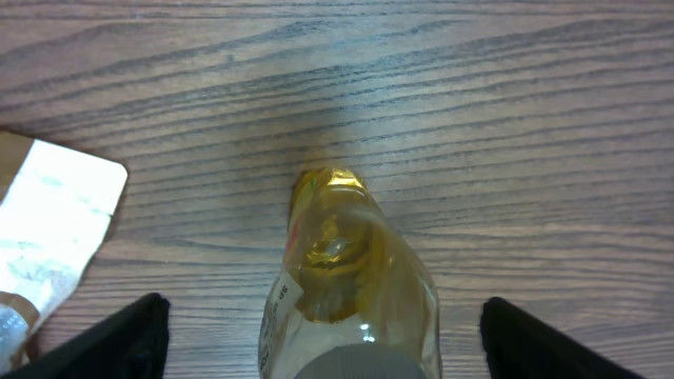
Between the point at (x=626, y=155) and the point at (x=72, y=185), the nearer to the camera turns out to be the point at (x=72, y=185).
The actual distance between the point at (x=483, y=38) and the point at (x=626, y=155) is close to 115 millimetres.
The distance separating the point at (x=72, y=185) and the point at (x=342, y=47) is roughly 159 millimetres.
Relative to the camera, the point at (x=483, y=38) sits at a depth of 188 millimetres.
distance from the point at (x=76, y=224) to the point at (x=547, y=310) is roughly 285 millimetres
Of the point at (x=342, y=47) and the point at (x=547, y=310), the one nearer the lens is the point at (x=342, y=47).
